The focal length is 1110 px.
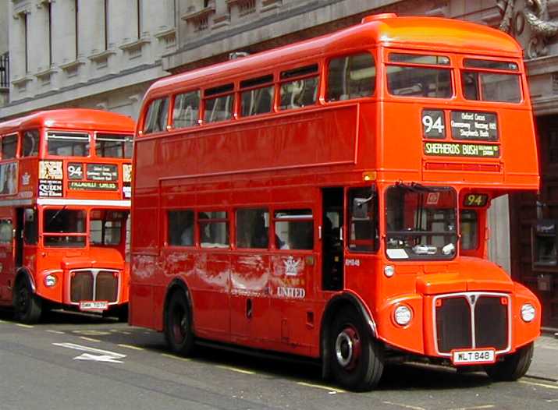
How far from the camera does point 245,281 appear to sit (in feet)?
50.4

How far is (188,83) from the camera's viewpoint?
56.6 ft

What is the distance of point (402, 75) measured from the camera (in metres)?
12.9

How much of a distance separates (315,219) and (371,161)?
56.9 inches

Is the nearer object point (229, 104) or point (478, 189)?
point (478, 189)

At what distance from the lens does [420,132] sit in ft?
42.1

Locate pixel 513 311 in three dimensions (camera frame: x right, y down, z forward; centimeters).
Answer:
(273, 124, 1290)

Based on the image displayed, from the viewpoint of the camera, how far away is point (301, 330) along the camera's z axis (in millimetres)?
13969

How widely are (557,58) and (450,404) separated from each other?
25.0ft

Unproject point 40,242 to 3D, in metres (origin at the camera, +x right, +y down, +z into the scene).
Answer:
(-4.99, 0.79, 23.23)

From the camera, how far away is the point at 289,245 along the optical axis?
14438 millimetres

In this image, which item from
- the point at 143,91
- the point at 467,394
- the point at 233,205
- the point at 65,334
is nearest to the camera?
the point at 467,394

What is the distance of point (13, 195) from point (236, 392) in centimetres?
1296

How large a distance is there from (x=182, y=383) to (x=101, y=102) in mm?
23266

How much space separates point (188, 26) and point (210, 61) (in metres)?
2.46

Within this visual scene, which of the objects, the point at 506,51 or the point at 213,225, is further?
the point at 213,225

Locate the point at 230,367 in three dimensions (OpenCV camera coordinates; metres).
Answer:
(-0.68, 2.30, 15.70)

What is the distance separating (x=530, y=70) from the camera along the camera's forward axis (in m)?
18.1

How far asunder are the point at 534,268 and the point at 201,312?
19.0 feet

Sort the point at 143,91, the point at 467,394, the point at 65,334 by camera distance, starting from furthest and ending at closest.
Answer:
the point at 143,91 → the point at 65,334 → the point at 467,394

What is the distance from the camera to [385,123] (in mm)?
12656

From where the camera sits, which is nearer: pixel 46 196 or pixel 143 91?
pixel 46 196

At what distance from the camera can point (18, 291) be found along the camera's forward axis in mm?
24156
